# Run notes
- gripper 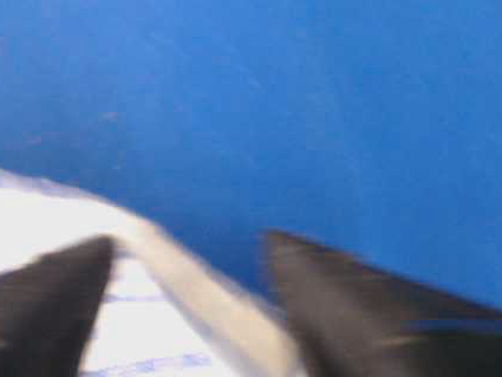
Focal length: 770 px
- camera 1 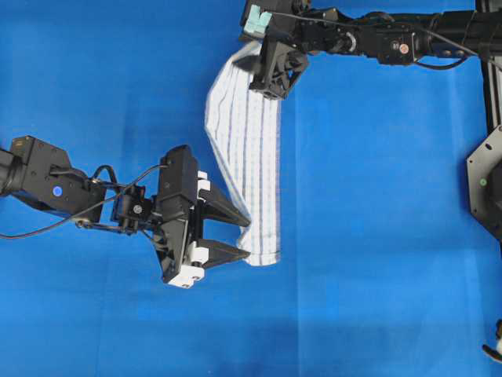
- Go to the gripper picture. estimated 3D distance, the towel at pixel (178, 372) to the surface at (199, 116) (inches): 3.2
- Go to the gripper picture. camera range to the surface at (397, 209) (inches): 9.8
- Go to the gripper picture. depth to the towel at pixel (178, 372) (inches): 8.8
